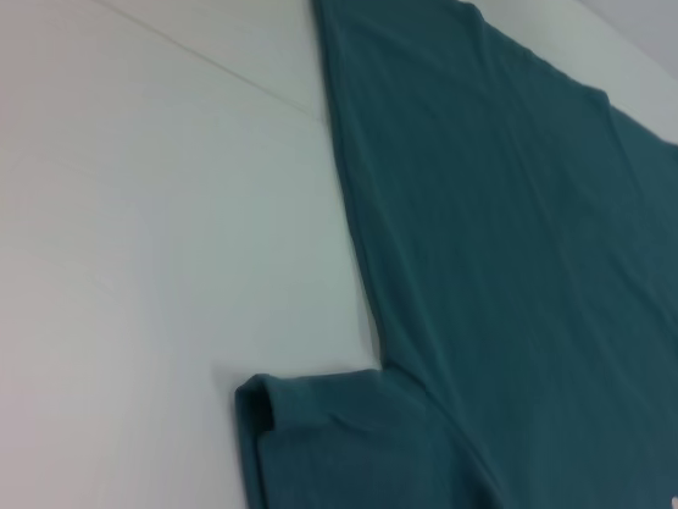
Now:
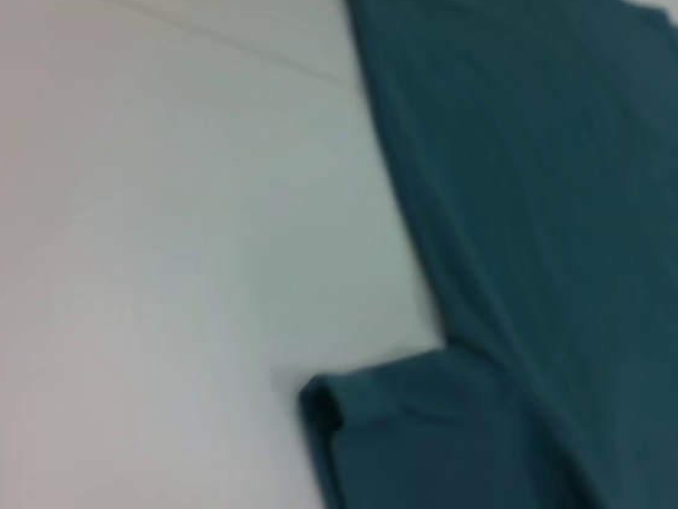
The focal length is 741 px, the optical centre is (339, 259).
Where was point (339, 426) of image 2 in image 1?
[270, 428]
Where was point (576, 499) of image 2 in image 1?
out of view
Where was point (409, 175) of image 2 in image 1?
[360, 204]
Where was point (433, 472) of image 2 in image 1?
[357, 485]
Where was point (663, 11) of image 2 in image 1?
[603, 95]
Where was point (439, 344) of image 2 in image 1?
[375, 365]
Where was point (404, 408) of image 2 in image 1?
[335, 420]
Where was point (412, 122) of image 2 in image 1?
[368, 157]
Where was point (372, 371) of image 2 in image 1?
[308, 381]
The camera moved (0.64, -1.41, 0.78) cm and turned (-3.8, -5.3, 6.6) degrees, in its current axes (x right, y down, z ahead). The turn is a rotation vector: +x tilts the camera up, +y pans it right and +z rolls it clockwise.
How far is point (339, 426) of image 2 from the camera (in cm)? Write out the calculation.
Match in image 1: (270, 428)
Lens distortion: small
Without the rotation = (270, 428) rotated by (3.8, 5.3, -6.6) degrees = (356, 379)
Disparity in y = 379 - 426 = -47 px
Pixels from centre = 379 - 259 = 120 px
Depth = (focal length · move down - pixels from centre · move ahead) / disparity = (741 · (-1.41) - 120 · 0.78) / (-47) = (-1044.81 - 93.6) / (-47) = -1138.41 / (-47) = 24.2 cm
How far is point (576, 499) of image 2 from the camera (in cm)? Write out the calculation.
Match in image 1: out of view, so can't triangulate
Estimated depth ≈ 27.1 cm
